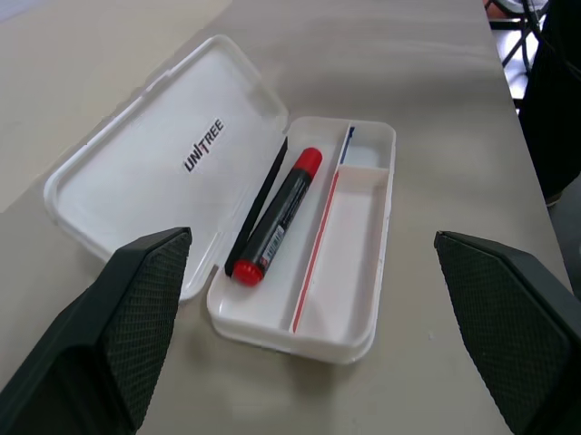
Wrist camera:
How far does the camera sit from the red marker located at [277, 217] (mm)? It's 223mm away.
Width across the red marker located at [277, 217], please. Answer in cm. Looks like 1.7cm.
